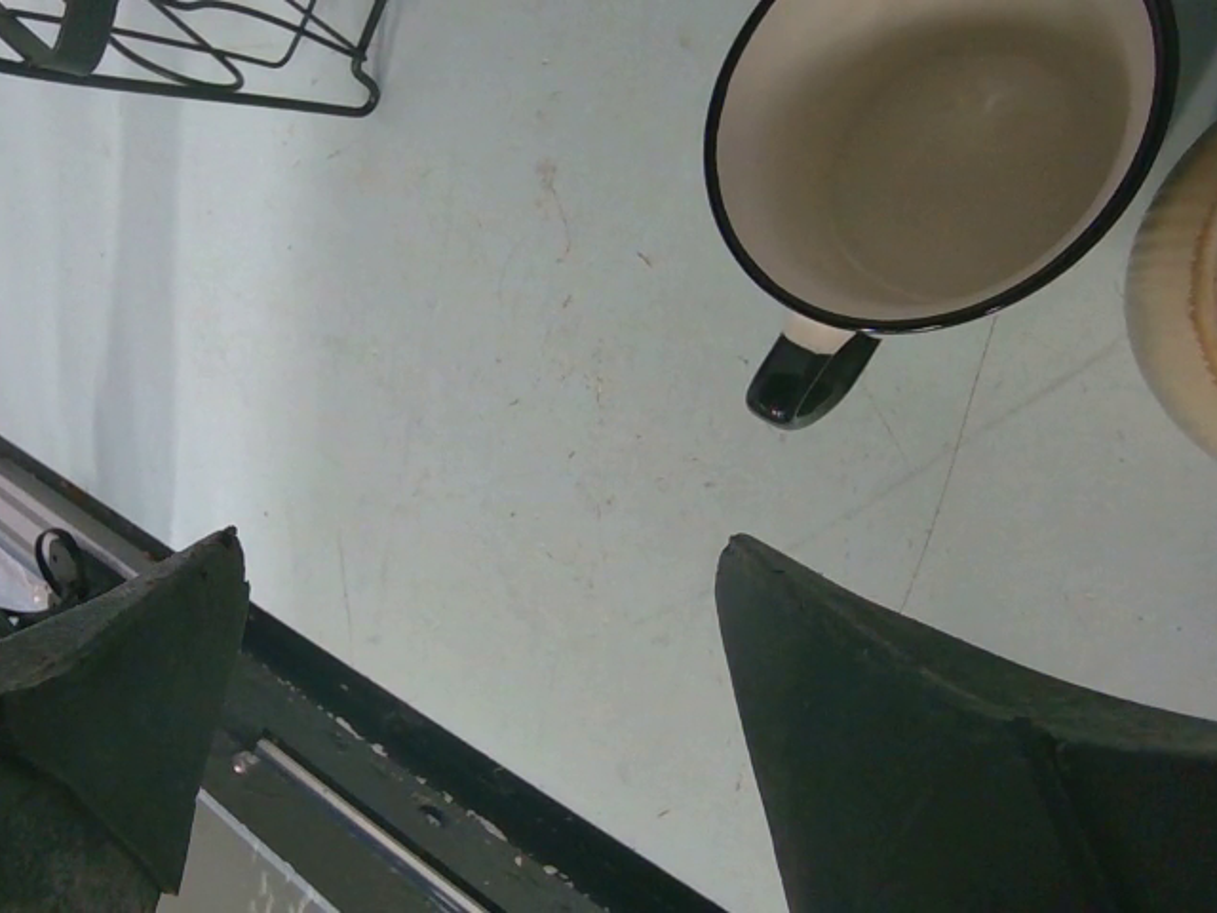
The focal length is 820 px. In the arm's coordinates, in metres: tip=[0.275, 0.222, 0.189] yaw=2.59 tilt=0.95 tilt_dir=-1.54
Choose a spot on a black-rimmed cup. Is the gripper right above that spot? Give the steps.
Black-rimmed cup: at (936, 128)
Going straight down, the gripper lands at: (788, 445)
Gap right in the picture ≈ 0.042 m
Gap up in the picture ≈ 0.100 m
Picture right, in the arm's axes = (cos(yaw), sin(yaw)) = (cos(2.59), sin(2.59)) = (-0.852, 0.524)
Picture up, in the arm's axes = (-sin(yaw), cos(yaw)) = (-0.524, -0.852)
Move = gap right · picture right + gap up · picture up = 0.042 · (-0.852, 0.524) + 0.100 · (-0.524, -0.852) = (-0.088, -0.063) m
Target = tip + move = (0.275, 0.222) + (-0.088, -0.063) = (0.187, 0.159) m
Length of the move = √((-0.088)² + (-0.063)²) = 0.108 m
Lined up (within 0.02 m)? 0.108 ≥ 0.02, so no
